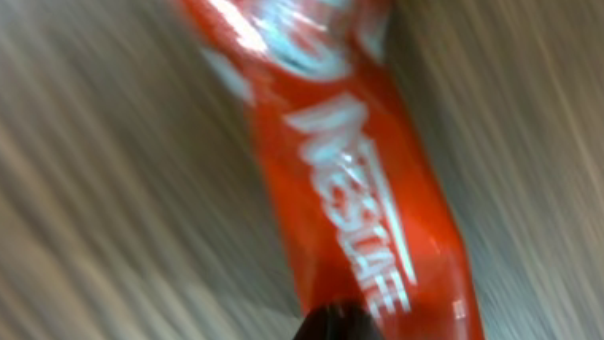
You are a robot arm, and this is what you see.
distance from camera to the spot at (379, 166) = 8.0 centimetres
distance from camera to the spot at (242, 137) = 8.9 centimetres
distance from camera to the spot at (8, 261) = 9.7 centimetres
distance from camera to the spot at (30, 210) = 9.4 centimetres
distance from camera to the spot at (593, 37) = 8.2 centimetres
